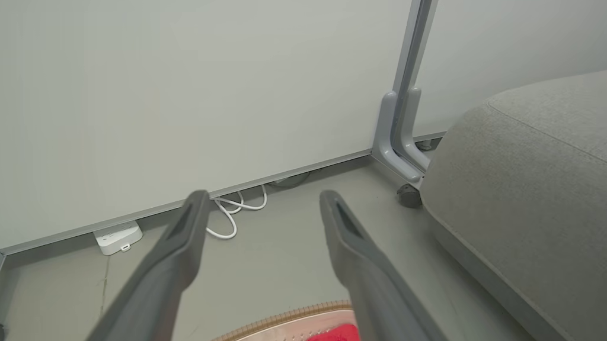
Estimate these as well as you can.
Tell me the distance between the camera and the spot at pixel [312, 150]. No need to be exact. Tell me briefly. I'd say 29 inches.
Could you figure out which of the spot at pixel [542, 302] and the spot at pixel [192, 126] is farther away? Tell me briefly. That's the spot at pixel [192, 126].
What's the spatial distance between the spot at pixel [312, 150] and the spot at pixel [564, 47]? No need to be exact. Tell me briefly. I get 35 inches.
